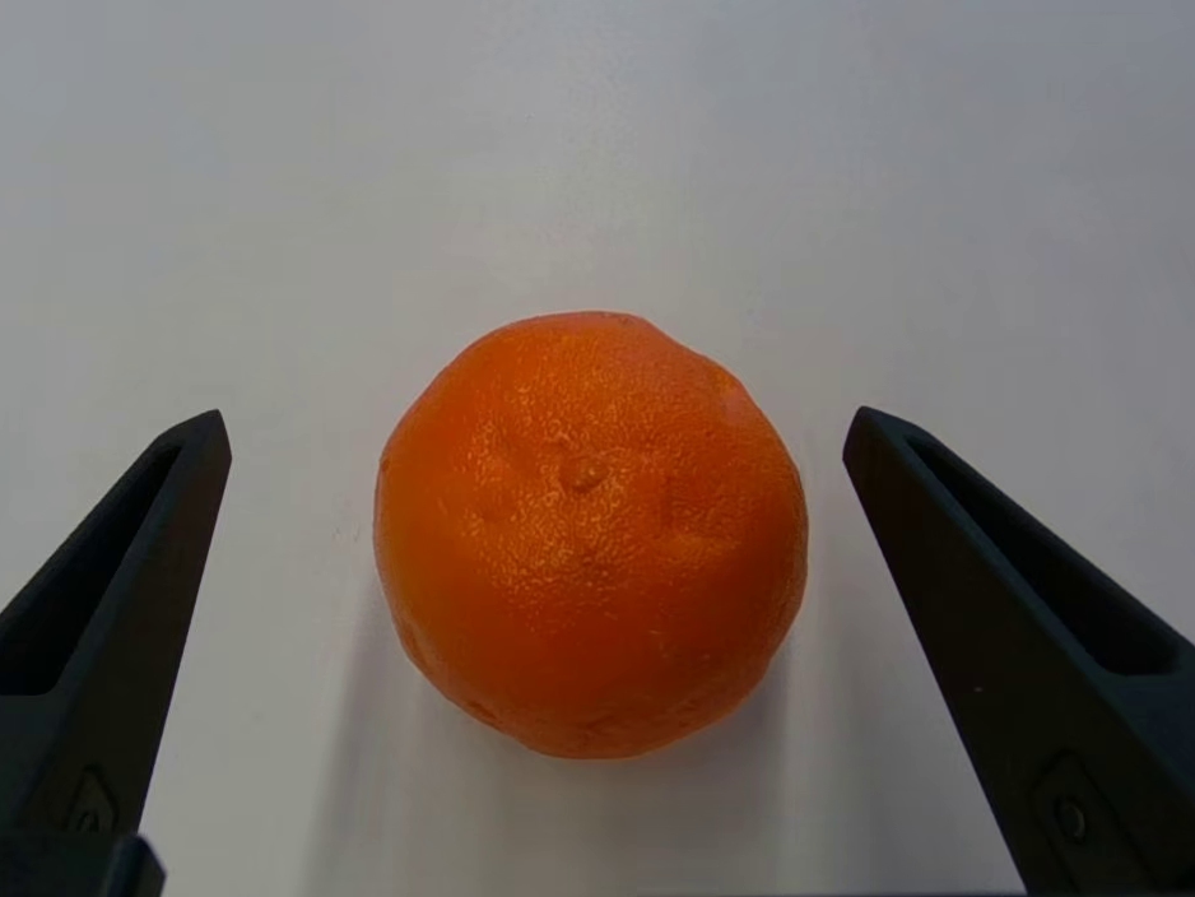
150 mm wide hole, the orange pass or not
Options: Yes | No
Yes
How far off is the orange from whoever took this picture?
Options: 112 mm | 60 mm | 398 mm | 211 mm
112 mm
